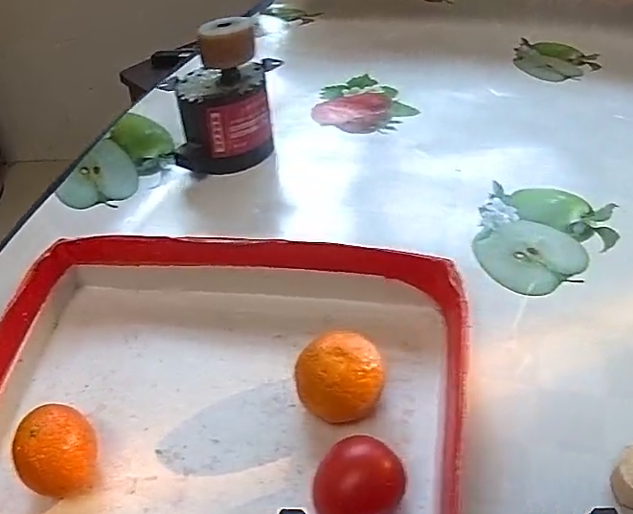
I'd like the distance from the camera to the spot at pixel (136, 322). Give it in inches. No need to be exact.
Approx. 11 inches
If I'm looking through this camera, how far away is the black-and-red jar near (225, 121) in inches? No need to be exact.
Approx. 14 inches
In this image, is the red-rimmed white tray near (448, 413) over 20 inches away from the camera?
No
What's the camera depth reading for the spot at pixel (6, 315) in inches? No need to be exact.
Approx. 10 inches
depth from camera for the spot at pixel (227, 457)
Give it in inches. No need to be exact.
Approx. 9 inches
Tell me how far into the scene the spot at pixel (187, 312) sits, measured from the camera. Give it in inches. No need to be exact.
Approx. 11 inches
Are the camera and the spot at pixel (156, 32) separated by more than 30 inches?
Yes
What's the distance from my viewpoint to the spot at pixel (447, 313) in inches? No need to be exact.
Approx. 10 inches
